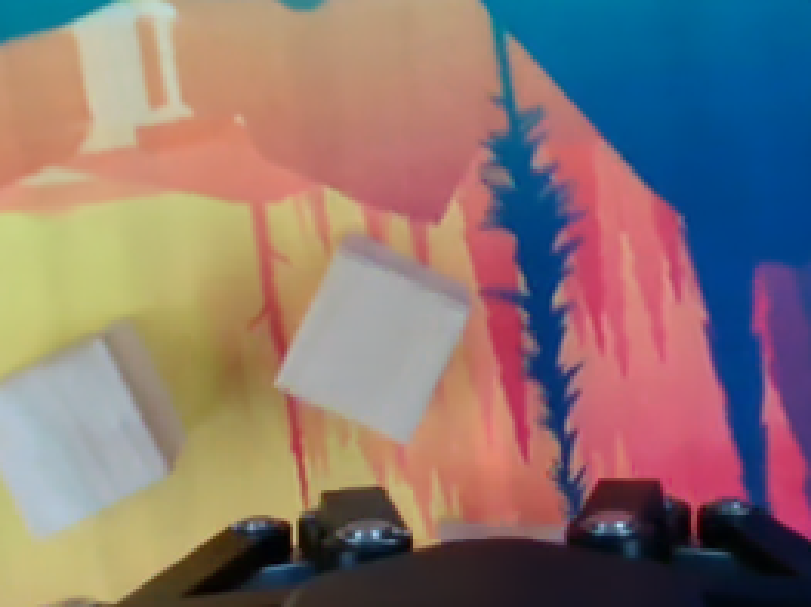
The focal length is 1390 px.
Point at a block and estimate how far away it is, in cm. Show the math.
Position in the image: (78, 426)
Opposite edges: (2, 470), (165, 389)
Span in the image = √((165 − 2)² + (470 − 389)²) = 182 px
Actual span ≈ 3.5 cm
Distance from the camera = focal length × actual span / span in the image = 1390 × 3.5 / 182 = 26.7 cm
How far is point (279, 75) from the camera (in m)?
0.30
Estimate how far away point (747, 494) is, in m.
0.31
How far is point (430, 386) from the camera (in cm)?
27.9
